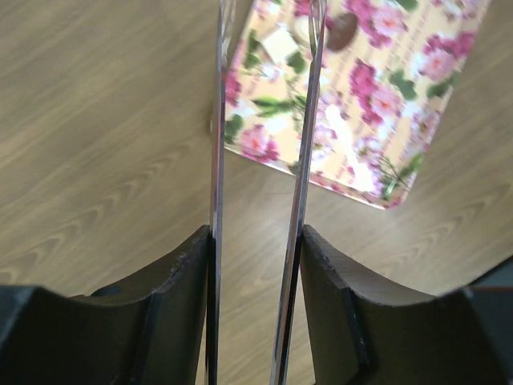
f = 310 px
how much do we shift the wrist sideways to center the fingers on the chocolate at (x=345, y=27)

right 89 millimetres

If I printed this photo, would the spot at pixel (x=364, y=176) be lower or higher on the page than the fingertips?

higher

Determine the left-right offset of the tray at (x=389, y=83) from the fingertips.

right 138 millimetres

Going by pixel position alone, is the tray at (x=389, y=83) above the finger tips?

yes

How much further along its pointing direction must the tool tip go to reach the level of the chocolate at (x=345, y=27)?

246 millimetres

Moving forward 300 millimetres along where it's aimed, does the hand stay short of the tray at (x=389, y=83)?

no

